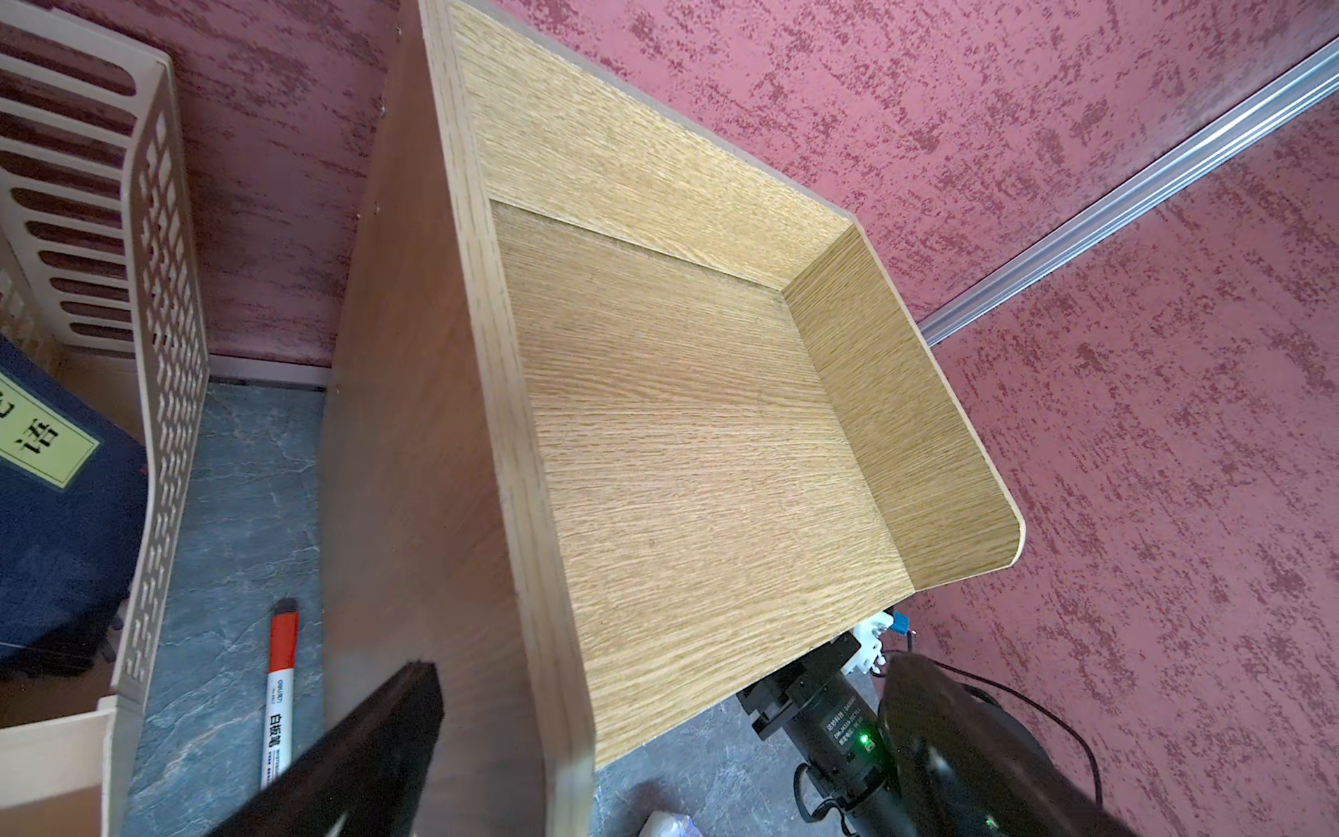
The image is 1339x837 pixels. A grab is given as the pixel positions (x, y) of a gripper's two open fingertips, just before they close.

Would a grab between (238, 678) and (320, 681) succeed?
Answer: Yes

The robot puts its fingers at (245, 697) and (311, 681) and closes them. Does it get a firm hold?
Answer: Yes

